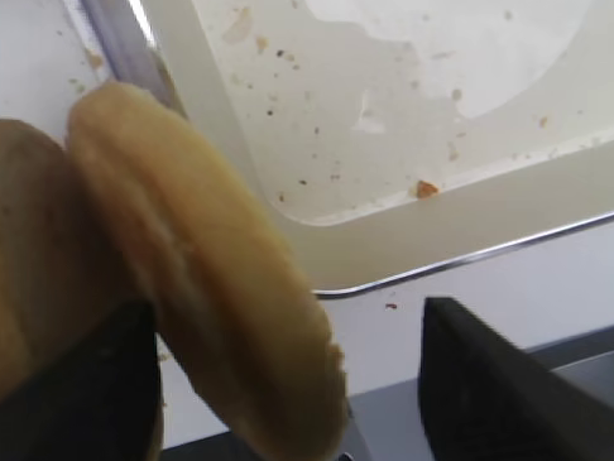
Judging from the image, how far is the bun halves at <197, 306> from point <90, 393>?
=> 2.3 centimeters
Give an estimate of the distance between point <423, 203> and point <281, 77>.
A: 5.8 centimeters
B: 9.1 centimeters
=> A
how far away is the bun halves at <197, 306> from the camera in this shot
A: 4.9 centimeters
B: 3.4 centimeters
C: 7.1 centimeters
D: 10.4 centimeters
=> D
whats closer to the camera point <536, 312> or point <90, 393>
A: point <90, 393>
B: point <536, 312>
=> A
